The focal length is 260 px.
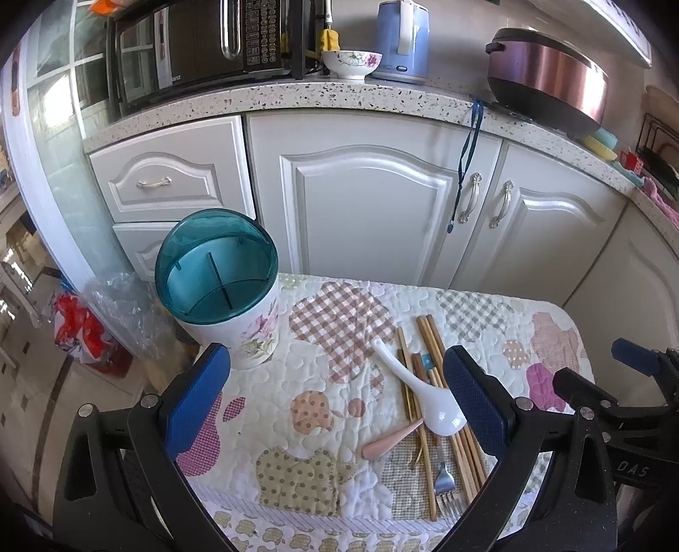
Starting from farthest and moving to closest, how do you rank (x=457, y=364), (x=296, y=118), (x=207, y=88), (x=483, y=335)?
(x=207, y=88), (x=296, y=118), (x=483, y=335), (x=457, y=364)

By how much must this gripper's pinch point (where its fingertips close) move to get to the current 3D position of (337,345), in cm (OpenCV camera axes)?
(0.2, 4.6, 17.6)

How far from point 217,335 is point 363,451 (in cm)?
17.7

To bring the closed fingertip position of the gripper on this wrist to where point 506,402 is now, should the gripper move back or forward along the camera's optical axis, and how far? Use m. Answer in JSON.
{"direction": "back", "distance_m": 0.066}

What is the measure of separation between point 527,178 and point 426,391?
1.387 feet

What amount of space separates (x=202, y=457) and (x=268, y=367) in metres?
0.133

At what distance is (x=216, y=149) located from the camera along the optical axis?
385 millimetres

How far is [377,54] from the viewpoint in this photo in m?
0.367

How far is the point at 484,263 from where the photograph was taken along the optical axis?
533 mm

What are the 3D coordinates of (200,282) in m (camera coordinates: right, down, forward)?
(-0.146, 0.005, 0.256)

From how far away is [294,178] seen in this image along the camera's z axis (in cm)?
44.8

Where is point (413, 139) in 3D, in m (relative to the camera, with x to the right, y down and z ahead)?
(0.125, -0.222, 0.366)

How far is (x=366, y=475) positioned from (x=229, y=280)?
251mm

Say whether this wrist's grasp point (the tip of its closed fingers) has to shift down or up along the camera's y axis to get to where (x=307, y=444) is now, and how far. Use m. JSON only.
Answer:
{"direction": "down", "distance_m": 0.130}

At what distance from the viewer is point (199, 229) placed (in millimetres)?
248

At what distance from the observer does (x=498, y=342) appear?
0.305 m

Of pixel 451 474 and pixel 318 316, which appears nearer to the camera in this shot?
pixel 451 474

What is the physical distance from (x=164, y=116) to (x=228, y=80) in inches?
6.51

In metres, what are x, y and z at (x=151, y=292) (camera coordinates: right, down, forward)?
(-0.460, 0.038, 0.535)

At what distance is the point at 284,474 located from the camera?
196 millimetres

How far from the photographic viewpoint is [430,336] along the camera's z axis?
0.309m

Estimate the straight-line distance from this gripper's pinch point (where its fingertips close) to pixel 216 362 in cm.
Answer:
6.0

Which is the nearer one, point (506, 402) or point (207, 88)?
point (506, 402)

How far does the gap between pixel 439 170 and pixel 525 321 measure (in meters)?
0.288

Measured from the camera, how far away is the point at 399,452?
214 millimetres

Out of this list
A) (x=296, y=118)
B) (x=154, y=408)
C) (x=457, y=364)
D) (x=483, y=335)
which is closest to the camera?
(x=154, y=408)

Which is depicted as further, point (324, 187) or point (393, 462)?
point (324, 187)
